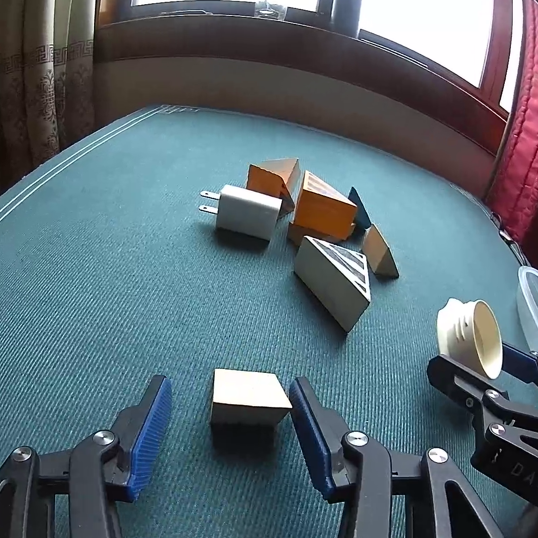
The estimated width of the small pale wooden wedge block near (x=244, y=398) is 3.1cm.
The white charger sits 19.1cm from the camera.
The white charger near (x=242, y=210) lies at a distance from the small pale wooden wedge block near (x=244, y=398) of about 13.1cm.
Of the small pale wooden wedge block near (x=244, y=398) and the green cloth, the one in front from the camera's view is the small pale wooden wedge block.
